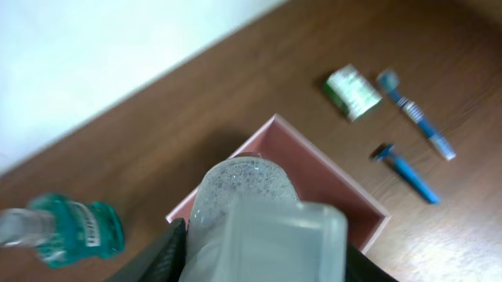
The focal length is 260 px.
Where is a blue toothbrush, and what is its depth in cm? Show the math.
Position in the image: (387, 78)
Edges: (382, 73), (454, 157)
Apparent size = √((454 - 382)² + (157 - 73)²) = 111 px
True size ≈ 19.1 cm
Depth = focal length · true size / apparent size = 260 · 19.1 / 111 = 44.7 cm
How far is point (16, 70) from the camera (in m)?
0.303
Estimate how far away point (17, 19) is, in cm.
26.6
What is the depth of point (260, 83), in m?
0.476
